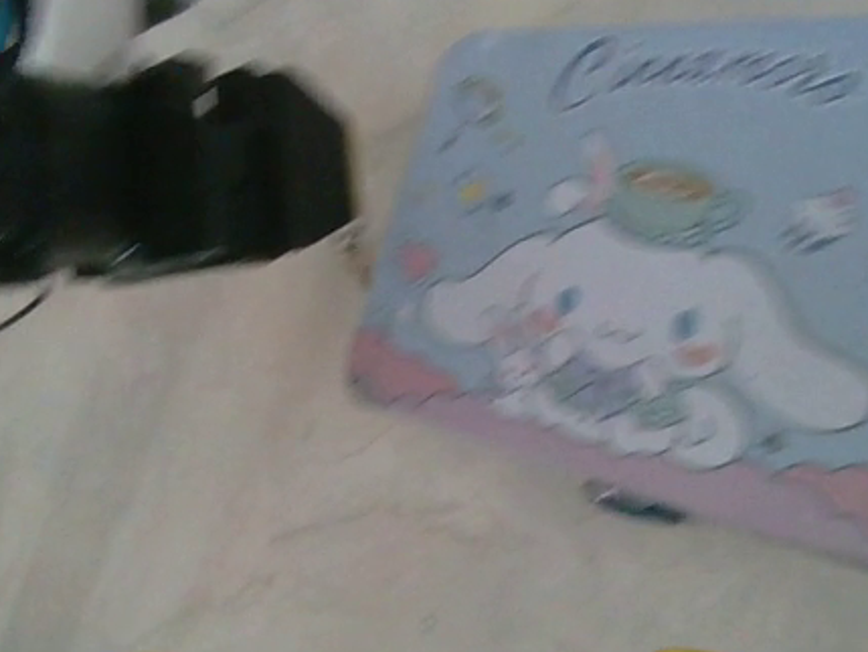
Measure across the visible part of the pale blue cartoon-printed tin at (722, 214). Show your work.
Actual span: about 12.7 cm
Edge pixels: (642, 495), (777, 22)
Span in pixels = sqrt((777 - 642)^2 + (495 - 22)^2) = 492 px
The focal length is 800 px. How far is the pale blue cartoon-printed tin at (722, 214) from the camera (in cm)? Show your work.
Distance = focal length * actual span / span in pixels = 800 * 12.7 / 492 = 20.7 cm
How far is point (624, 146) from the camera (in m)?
0.22
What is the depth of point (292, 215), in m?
0.26
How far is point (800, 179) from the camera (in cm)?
19.5
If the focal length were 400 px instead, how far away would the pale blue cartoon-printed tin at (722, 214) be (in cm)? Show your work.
Distance = focal length * actual span / span in pixels = 400 * 12.7 / 492 = 10.3 cm
